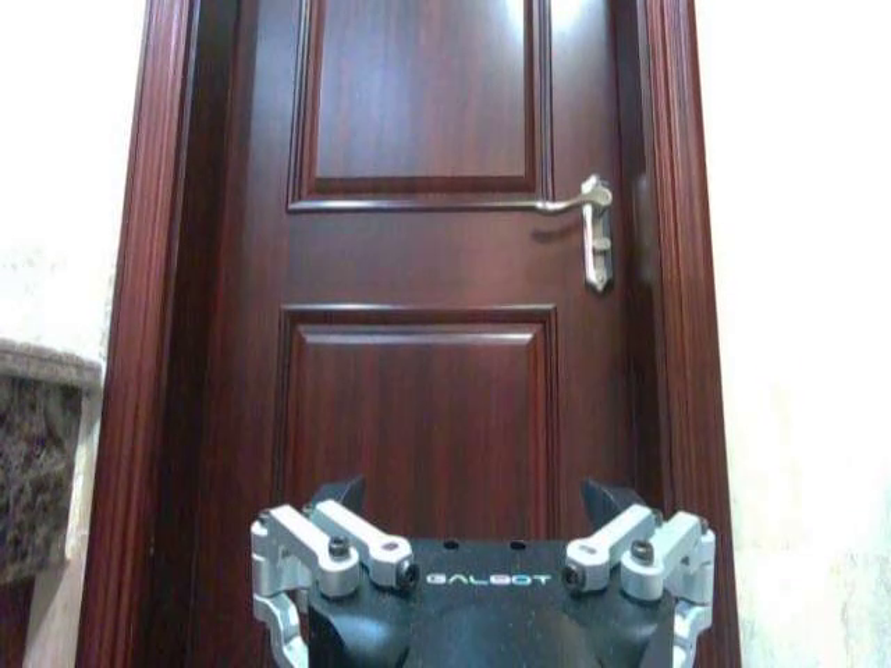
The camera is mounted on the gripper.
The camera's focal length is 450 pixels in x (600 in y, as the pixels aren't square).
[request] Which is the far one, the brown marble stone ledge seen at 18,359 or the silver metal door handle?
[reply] silver metal door handle
